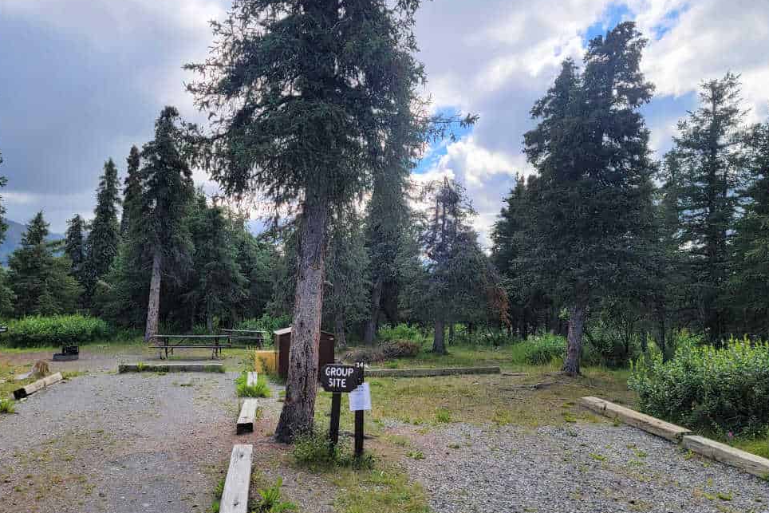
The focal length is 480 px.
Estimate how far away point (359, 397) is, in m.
6.055
